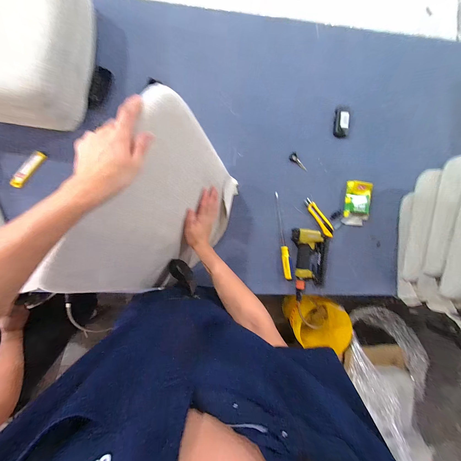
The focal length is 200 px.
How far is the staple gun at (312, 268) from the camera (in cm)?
72.9
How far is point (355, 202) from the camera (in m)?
0.719
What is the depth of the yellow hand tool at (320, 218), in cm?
74.3
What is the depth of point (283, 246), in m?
0.712
